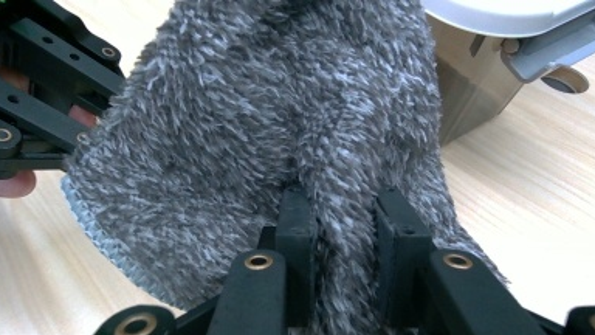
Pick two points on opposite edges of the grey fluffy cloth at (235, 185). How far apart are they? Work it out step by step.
Actual size ~ 11.7 cm
Endpoints: (64, 185), (445, 185)
Size in the image = 445 - 64 = 381 px
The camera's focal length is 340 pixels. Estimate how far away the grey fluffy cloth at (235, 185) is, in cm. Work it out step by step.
Depth = focal length * actual size / size in the image = 340 * 11.7 / 381 = 10.4 cm
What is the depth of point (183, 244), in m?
0.09
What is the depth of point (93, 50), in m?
0.15
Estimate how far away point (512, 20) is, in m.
0.16
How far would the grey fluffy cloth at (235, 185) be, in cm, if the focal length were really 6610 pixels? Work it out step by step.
Depth = focal length * actual size / size in the image = 6610 * 11.7 / 381 = 203.0 cm
